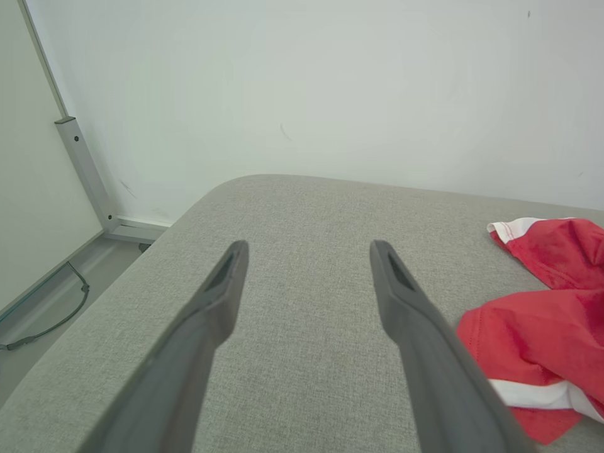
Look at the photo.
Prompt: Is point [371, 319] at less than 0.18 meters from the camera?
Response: no

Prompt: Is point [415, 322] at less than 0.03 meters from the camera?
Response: no

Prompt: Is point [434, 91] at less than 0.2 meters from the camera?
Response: no

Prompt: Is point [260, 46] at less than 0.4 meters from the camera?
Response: no

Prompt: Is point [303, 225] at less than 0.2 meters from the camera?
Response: no

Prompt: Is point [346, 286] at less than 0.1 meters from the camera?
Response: no

